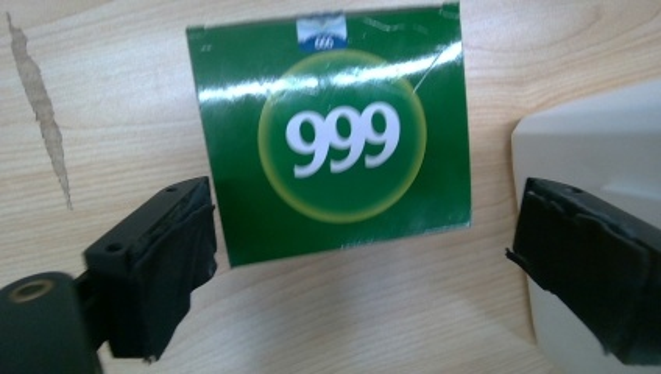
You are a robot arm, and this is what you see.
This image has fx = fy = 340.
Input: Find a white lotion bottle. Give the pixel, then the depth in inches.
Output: I don't see a white lotion bottle.
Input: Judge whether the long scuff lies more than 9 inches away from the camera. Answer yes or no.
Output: no
